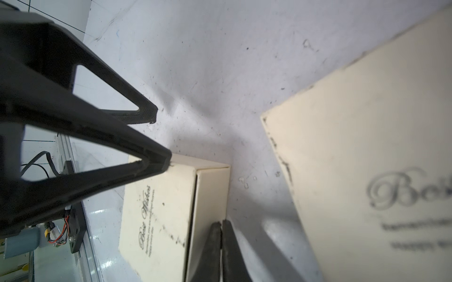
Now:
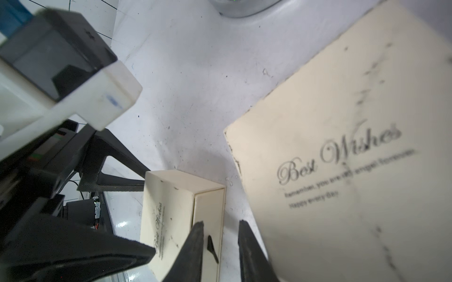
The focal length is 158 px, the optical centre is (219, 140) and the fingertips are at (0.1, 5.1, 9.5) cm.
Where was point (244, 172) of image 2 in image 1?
[298, 180]
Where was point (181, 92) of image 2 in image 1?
[181, 67]
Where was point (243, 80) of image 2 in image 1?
[272, 54]
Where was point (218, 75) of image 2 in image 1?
[234, 46]
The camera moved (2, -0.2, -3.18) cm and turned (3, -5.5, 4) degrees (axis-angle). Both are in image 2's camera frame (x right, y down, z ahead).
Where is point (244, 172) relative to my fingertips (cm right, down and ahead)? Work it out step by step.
Same point in image 1: (298, 180)
Lens distortion: small
With the camera's turn undone = (298, 180) rotated by (-3, 5.5, -4) degrees = (322, 185)
Shift in x = 322 - 244 = 78 px
Pixels from centre = 322 - 219 = 103 px
Depth = (focal length * move right - pixels from centre * move ahead) / shift = (158 * 2 - 103 * (-3.18)) / 78 = (316 - (-327.54)) / 78 = 643.54 / 78 = 8.3 cm
Right of the camera: about 1.3 cm
Down from the camera: about 1.5 cm
From the fingertips = (right, down, depth) - fingertips = (1.3, 1.5, 8.3) - (0.1, 5.1, 9.5) = (1.2, -3.6, -1.2) cm
Would the fingertips close on that exact spot? no
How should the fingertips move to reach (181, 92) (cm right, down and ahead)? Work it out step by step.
Same point in image 1: (181, 67)
Lens distortion: small
With the camera's turn undone = (181, 67) rotated by (-3, 5.5, -4) degrees = (193, 80)
Shift in x = 193 - 181 = 12 px
Pixels from centre = 193 - 219 = -26 px
Depth = (focal length * move right - pixels from centre * move ahead) / shift = (158 * 2 - (-26) * (-3.18)) / 12 = (316 - 82.68) / 12 = 233.32 / 12 = 19.4 cm
Right of the camera: about -4.7 cm
Down from the camera: about -5.5 cm
From the fingertips = (right, down, depth) - fingertips = (-4.7, -5.5, 19.4) - (0.1, 5.1, 9.5) = (-4.8, -10.6, 9.9) cm
Would the fingertips close on that exact spot? no
